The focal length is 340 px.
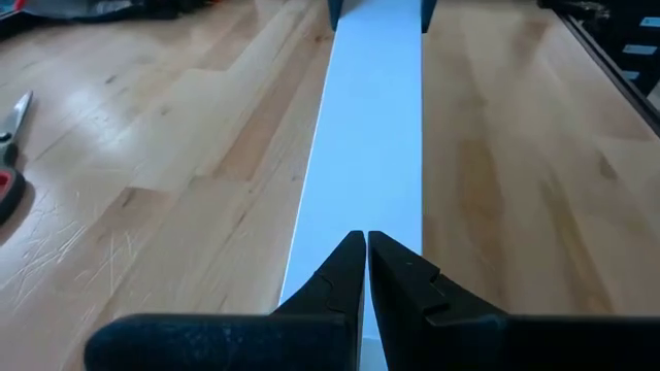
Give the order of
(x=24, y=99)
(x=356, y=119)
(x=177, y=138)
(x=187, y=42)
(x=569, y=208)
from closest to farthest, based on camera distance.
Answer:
1. (x=356, y=119)
2. (x=569, y=208)
3. (x=177, y=138)
4. (x=24, y=99)
5. (x=187, y=42)

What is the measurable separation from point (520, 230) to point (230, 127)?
0.237 metres

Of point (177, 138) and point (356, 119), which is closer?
point (356, 119)

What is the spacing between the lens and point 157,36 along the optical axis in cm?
44.0

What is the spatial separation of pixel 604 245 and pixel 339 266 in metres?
0.209

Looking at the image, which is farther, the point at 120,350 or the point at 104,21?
the point at 104,21

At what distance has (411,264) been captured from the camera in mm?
78

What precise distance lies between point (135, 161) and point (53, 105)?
0.143m

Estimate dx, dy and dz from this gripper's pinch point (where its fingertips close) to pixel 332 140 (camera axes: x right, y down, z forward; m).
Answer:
(-0.010, -0.040, 0.037)

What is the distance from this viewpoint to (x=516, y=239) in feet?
0.679

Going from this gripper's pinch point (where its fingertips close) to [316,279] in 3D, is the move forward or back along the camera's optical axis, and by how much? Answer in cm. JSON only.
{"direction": "back", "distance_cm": 4.0}

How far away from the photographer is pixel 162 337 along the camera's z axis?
0.114 feet

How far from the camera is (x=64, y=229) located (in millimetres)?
213

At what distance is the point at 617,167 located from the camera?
0.253m

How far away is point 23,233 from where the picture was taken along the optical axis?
211 mm

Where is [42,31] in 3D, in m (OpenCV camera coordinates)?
(-0.398, -0.216, 0.456)

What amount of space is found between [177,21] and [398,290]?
1.761 feet

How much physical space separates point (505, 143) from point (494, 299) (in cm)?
14.7

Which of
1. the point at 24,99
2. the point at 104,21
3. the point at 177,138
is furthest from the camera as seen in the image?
the point at 104,21

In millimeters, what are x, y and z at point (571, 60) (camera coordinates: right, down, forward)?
(279, -149, 385)

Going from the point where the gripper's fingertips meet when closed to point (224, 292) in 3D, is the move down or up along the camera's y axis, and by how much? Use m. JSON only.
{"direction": "down", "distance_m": 0.038}

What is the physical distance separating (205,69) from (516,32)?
401 millimetres

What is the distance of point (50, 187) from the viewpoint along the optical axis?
0.241 meters

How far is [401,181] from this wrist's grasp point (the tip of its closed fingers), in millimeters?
38

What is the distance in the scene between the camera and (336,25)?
20.3cm

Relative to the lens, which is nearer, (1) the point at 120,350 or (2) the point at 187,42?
(1) the point at 120,350

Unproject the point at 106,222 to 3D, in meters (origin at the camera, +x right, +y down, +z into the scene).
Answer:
(-0.148, 0.022, 0.217)
